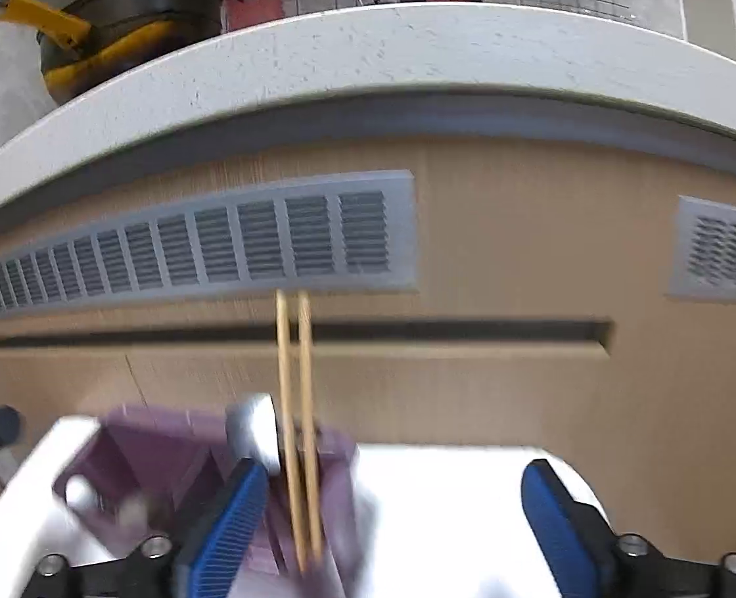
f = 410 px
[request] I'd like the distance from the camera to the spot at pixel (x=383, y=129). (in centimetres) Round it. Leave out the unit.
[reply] 24
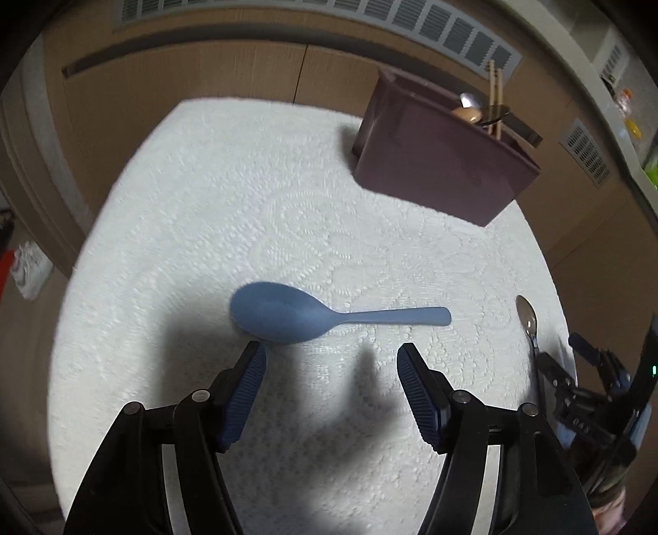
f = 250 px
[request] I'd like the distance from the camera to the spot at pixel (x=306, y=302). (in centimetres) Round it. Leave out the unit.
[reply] 15
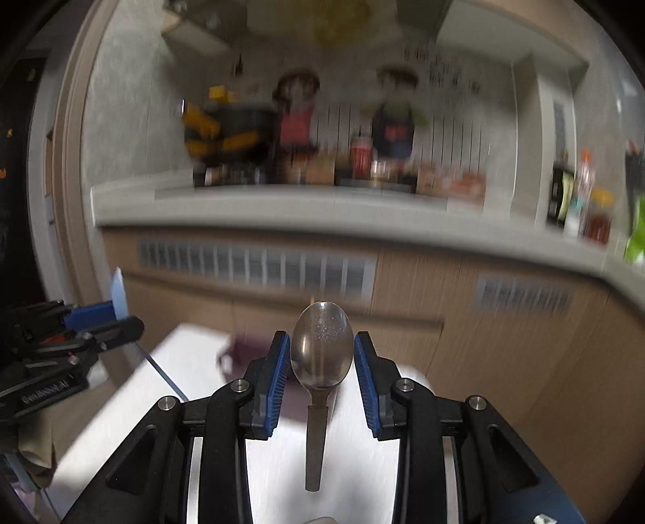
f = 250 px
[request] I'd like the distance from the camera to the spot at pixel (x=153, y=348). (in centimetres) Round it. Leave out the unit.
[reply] 66
